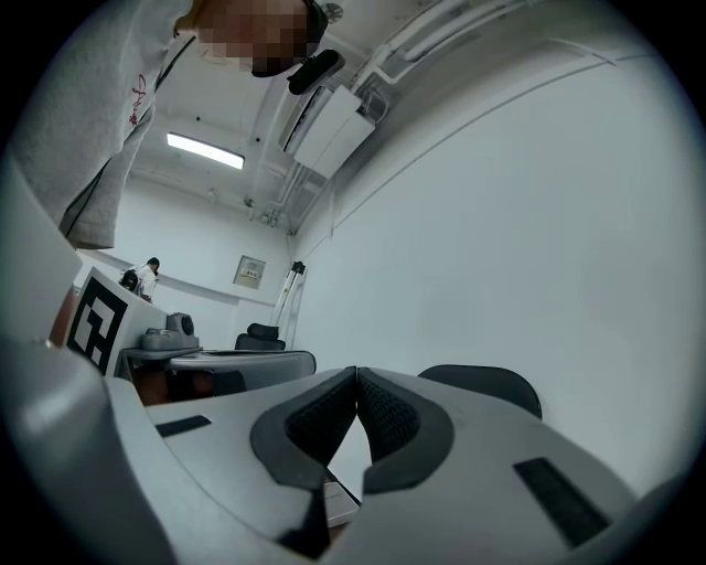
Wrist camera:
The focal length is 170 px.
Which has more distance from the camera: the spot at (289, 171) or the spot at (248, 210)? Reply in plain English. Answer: Of the spot at (248, 210) and the spot at (289, 171), the more remote from the camera is the spot at (248, 210).
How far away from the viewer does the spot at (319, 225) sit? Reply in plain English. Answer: The spot at (319, 225) sits 2.26m from the camera.
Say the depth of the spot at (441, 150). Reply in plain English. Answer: Measured from the camera, the spot at (441, 150) is 0.76m away.
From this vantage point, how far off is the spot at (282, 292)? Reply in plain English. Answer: The camera is separated from the spot at (282, 292) by 1.97m.
